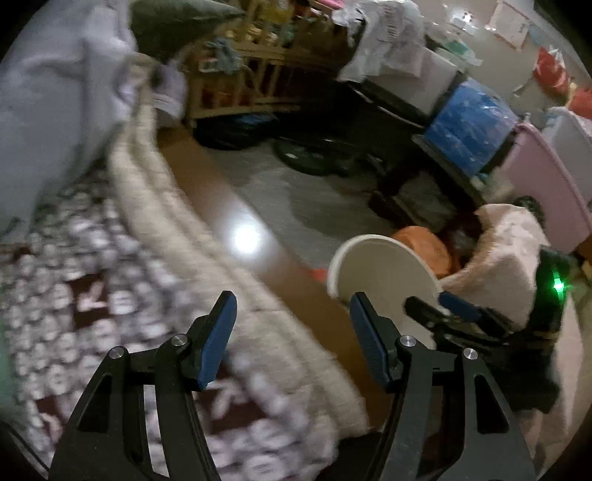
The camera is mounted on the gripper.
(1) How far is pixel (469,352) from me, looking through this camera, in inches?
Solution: The depth is 2.4 inches.
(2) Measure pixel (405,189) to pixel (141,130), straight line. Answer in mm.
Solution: It's about 1020 millimeters.
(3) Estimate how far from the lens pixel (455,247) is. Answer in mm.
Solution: Estimated at 831 millimeters.
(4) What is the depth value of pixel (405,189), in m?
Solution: Estimated at 0.938 meters.
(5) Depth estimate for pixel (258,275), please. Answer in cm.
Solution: Roughly 20.0 centimeters from the viewpoint.
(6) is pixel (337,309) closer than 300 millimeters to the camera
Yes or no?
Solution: yes
